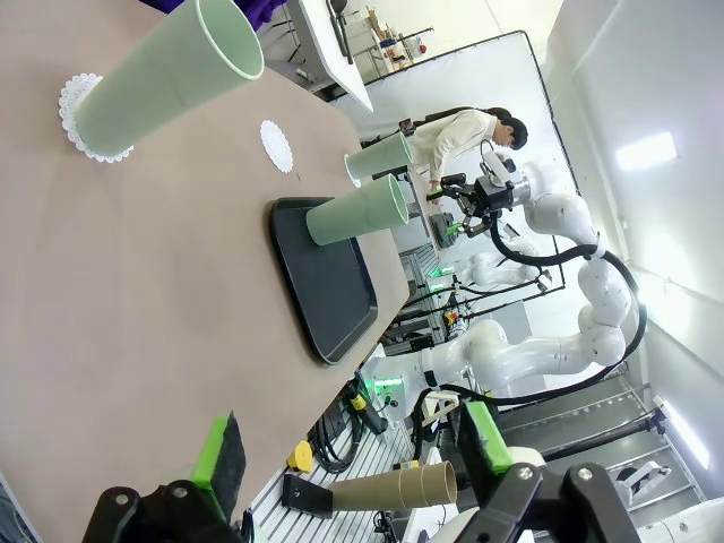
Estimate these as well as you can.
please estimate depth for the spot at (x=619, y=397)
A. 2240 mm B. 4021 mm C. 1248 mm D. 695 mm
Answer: B
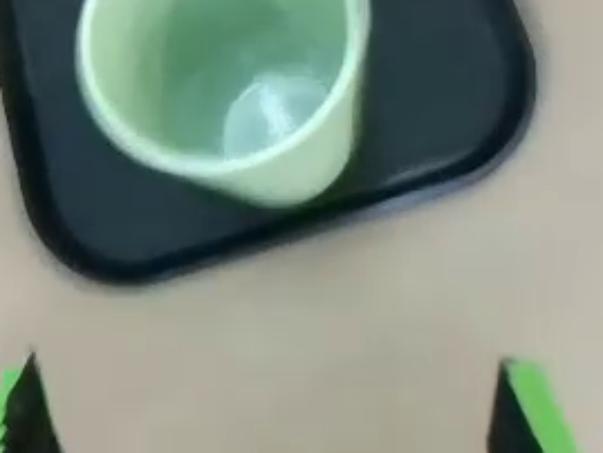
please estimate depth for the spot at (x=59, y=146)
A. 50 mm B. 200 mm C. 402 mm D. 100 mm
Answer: C
